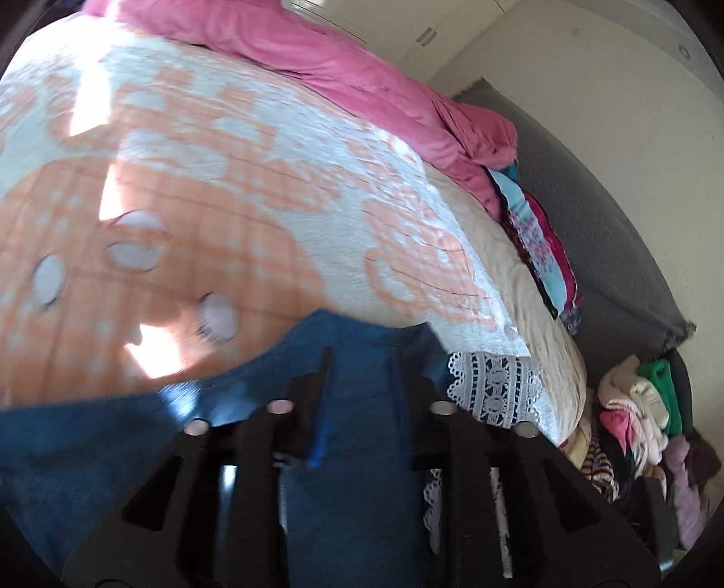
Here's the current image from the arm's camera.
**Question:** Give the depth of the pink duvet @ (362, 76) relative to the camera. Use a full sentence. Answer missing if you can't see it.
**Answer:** As far as I can tell, the pink duvet @ (362, 76) is 575 mm from the camera.

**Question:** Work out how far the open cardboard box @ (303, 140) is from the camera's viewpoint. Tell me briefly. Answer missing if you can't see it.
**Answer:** missing

